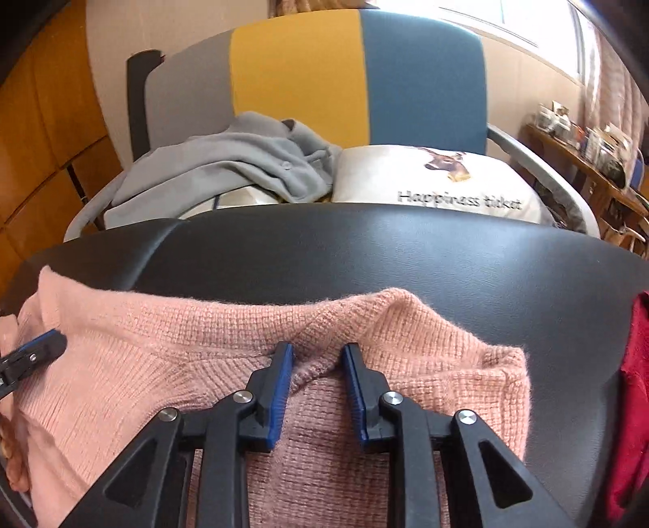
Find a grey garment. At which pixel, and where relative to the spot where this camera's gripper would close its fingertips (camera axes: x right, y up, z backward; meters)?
(243,170), offset (-0.162, 0.268, -0.340)

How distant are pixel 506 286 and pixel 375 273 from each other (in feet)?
0.350

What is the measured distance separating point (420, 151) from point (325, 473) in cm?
57.8

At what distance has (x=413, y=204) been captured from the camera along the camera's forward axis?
408mm

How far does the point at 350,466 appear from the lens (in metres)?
0.081

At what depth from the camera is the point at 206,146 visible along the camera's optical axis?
0.500 meters

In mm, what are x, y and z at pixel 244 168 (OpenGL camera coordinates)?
(-159, 236, -468)

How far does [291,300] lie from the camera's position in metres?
0.167

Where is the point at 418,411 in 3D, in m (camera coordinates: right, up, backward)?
(0.032, -0.043, -0.070)

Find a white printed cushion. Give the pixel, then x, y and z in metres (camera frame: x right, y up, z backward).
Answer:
[438,182], at (0.223, 0.185, -0.408)

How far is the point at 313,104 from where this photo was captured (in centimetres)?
55.1

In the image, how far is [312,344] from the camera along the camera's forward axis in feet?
0.393

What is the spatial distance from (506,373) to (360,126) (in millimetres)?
674

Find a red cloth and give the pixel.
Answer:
[632,397]

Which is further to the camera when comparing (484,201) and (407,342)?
(484,201)

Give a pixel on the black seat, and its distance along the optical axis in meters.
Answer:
[405, 251], 0.187 meters

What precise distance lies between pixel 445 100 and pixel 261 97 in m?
0.517

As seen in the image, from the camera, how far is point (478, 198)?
0.392 m

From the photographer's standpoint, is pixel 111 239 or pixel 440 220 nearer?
pixel 440 220

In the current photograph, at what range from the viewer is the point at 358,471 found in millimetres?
79

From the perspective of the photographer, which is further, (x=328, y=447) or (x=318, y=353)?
(x=318, y=353)
